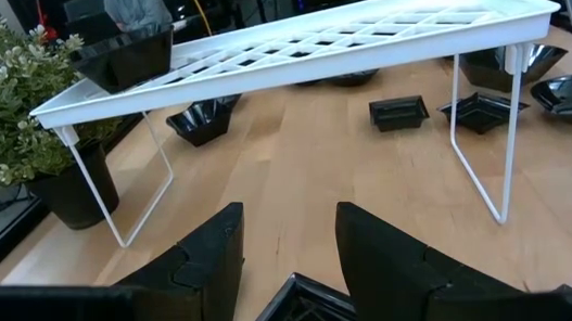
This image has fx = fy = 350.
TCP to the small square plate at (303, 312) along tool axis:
8.7cm
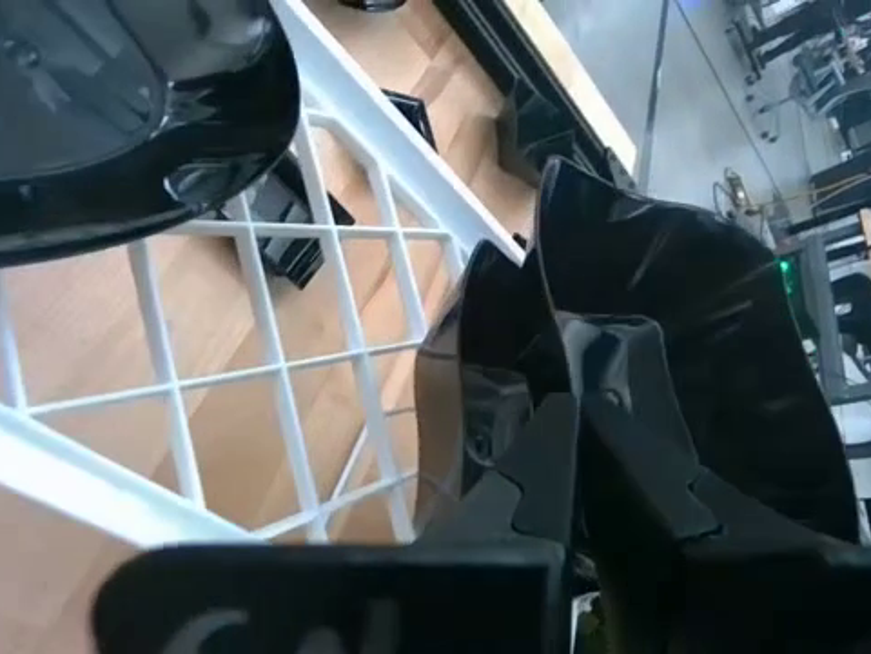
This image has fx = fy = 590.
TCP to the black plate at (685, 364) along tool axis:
5.4cm
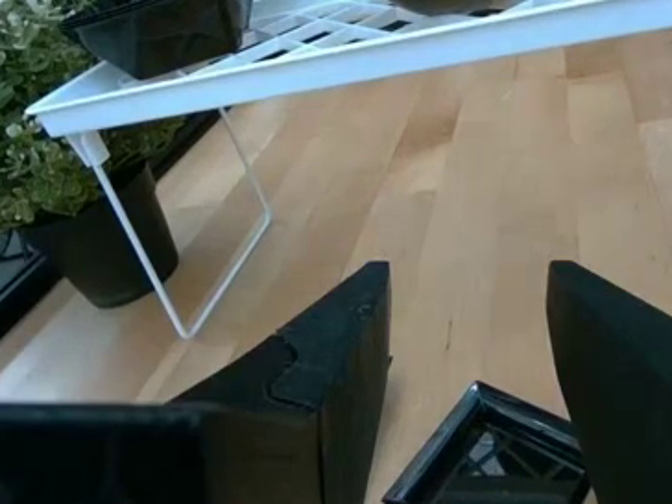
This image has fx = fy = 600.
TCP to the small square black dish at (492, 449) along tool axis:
9.0cm
